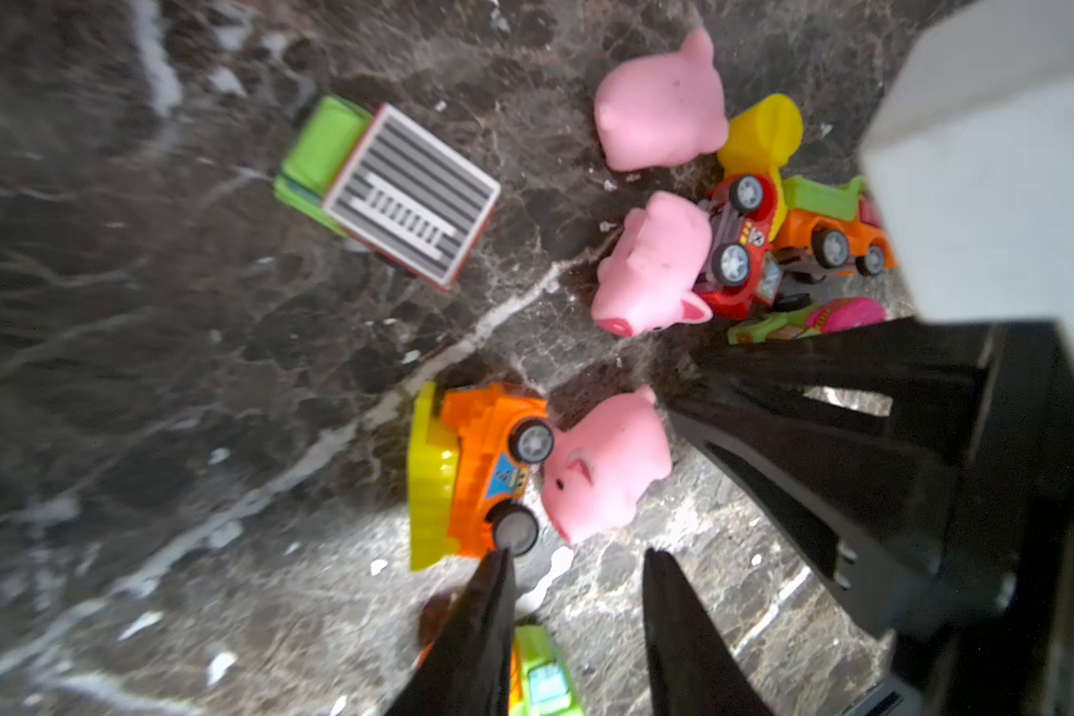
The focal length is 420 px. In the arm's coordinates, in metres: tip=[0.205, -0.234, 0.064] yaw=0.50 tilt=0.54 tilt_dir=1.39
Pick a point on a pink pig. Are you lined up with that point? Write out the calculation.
Pink pig: pixel (604, 462)
Where the gripper would land: (542, 508)
Offset right in the picture ≈ 0.016 m
Offset up in the picture ≈ 0.013 m
Picture right, in the arm's axes = (cos(yaw), sin(yaw)) = (cos(0.50), sin(0.50)) = (0.878, 0.479)
Picture up, in the arm's axes = (-sin(yaw), cos(yaw)) = (-0.479, 0.878)
Move = offset right × picture right + offset up × picture up = 0.016 × (0.878, 0.479) + 0.013 × (-0.479, 0.878) = (0.008, 0.019) m
New position = tip + move = (0.205, -0.234) + (0.008, 0.019) = (0.213, -0.215) m
Distance to move = √(0.008² + 0.019²) = 0.021 m
Lined up (within 0.02 m)? 0.021 ≥ 0.02, so no
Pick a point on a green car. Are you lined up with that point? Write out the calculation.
Green car: pixel (338, 122)
Where the gripper would land: (542, 508)
Offset right in the picture ≈ -0.049 m
Offset up in the picture ≈ 0.094 m
Picture right, in the arm's axes = (cos(yaw), sin(yaw)) = (cos(0.50), sin(0.50)) = (0.878, 0.479)
Picture up, in the arm's axes = (-sin(yaw), cos(yaw)) = (-0.479, 0.878)
Move = offset right × picture right + offset up × picture up = -0.049 × (0.878, 0.479) + 0.094 × (-0.479, 0.878) = (-0.088, 0.059) m
New position = tip + move = (0.205, -0.234) + (-0.088, 0.059) = (0.117, -0.175) m
Distance to move = √((-0.088)² + 0.059²) = 0.106 m
Lined up (within 0.02 m)? 0.106 ≥ 0.02, so no
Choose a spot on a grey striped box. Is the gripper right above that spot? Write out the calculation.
Grey striped box: pixel (409, 198)
Where the gripper would land: (542, 508)
Offset right in the picture ≈ -0.035 m
Offset up in the picture ≈ 0.078 m
Picture right, in the arm's axes = (cos(yaw), sin(yaw)) = (cos(0.50), sin(0.50)) = (0.878, 0.479)
Picture up, in the arm's axes = (-sin(yaw), cos(yaw)) = (-0.479, 0.878)
Move = offset right × picture right + offset up × picture up = -0.035 × (0.878, 0.479) + 0.078 × (-0.479, 0.878) = (-0.068, 0.052) m
New position = tip + move = (0.205, -0.234) + (-0.068, 0.052) = (0.137, -0.182) m
Distance to move = √((-0.068)² + 0.052²) = 0.086 m
Lined up (within 0.02 m)? 0.086 ≥ 0.02, so no
